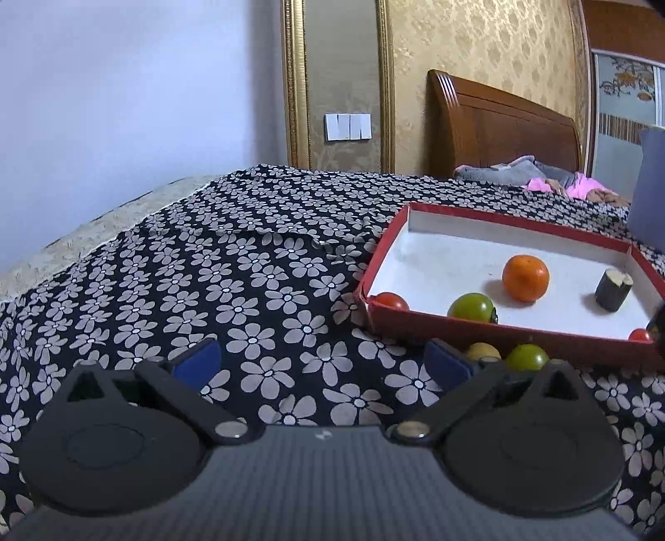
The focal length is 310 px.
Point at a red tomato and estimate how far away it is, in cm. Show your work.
Pixel: (391, 300)
Opposite edges: (375, 295), (407, 304)
Size in the image = √((407 − 375)² + (304 − 295)²) = 33 px
Real size ≈ 2.3 cm
Depth = focal length × real size ÷ size in the image = 310 × 2.3 ÷ 33 = 21.6 cm
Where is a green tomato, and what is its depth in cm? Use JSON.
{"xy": [473, 307], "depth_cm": 18.3}
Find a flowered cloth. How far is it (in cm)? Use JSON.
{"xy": [249, 271], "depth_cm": 29.8}
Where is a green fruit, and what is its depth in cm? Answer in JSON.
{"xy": [527, 356], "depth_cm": 14.3}
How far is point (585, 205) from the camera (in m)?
0.493
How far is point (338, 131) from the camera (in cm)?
95.3
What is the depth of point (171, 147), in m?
0.802
